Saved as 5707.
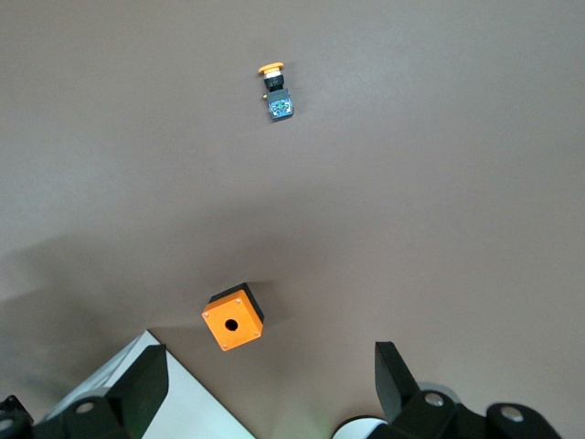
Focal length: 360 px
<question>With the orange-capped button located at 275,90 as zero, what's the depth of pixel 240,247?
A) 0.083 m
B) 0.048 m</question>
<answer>A)</answer>
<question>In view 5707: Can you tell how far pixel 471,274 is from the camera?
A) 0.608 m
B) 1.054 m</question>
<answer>A)</answer>
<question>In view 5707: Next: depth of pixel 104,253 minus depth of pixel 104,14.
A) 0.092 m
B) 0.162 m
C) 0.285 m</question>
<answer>A)</answer>
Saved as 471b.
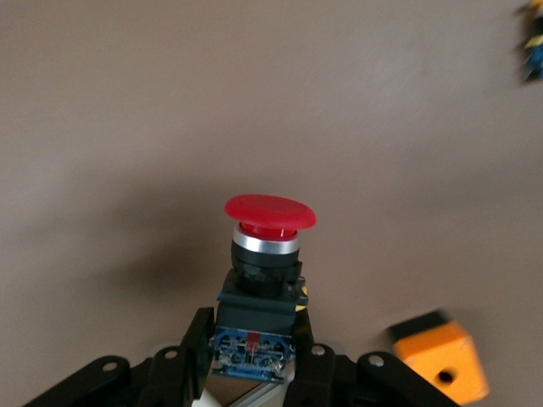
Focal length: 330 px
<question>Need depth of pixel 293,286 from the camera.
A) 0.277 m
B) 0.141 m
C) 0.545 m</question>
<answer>B)</answer>
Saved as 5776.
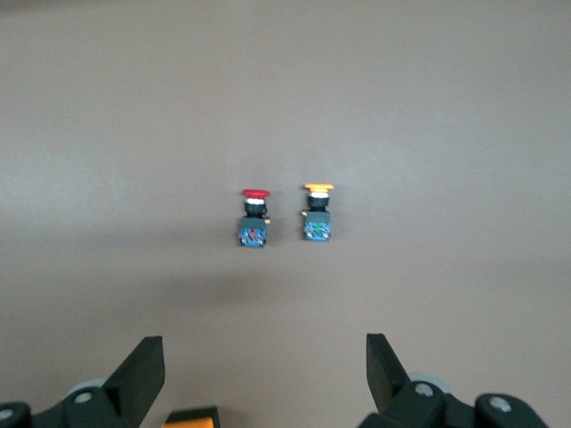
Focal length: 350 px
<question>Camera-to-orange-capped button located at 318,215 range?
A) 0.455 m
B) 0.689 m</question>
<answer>A)</answer>
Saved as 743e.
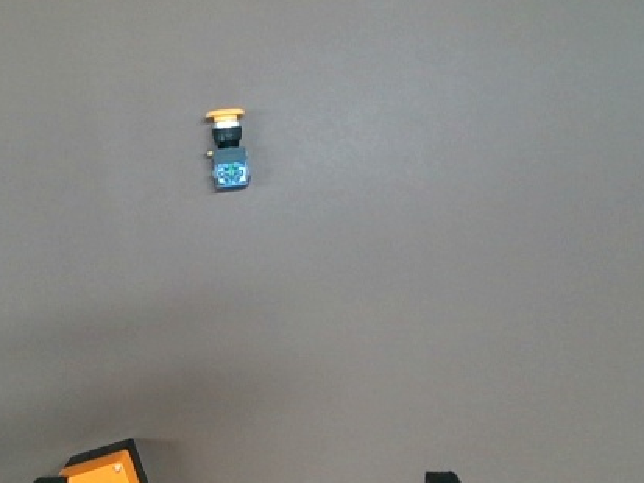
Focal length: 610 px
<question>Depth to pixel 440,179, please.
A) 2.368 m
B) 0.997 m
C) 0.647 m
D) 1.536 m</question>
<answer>C)</answer>
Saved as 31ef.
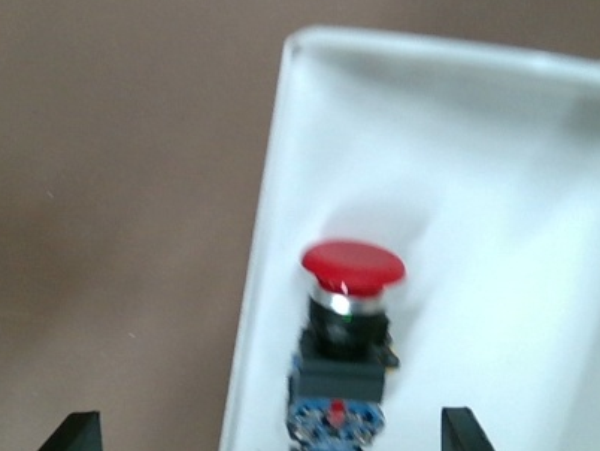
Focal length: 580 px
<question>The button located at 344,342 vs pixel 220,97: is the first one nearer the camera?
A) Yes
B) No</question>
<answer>A)</answer>
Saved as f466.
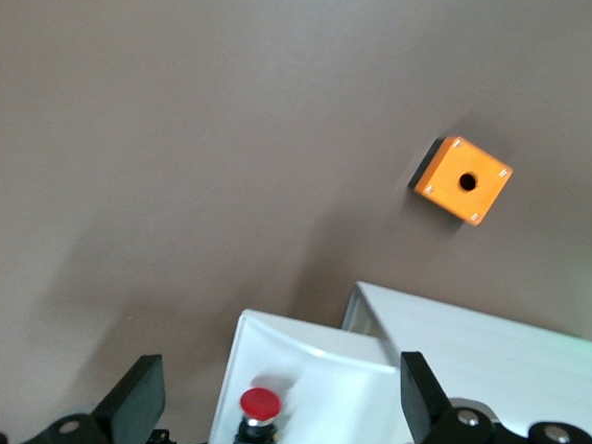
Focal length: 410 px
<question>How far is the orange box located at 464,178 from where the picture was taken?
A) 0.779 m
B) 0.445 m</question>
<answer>B)</answer>
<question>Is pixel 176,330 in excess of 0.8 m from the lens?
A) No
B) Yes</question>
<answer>A)</answer>
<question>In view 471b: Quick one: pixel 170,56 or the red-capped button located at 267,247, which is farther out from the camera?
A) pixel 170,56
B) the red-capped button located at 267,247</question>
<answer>A)</answer>
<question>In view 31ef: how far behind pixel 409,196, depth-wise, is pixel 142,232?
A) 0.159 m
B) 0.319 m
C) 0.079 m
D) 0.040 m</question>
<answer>A)</answer>
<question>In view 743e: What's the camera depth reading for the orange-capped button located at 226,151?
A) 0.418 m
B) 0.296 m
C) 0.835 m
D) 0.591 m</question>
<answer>D)</answer>
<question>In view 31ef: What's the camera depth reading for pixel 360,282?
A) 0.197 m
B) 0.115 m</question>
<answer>A)</answer>
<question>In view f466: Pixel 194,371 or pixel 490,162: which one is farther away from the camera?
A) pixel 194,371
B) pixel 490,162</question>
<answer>A)</answer>
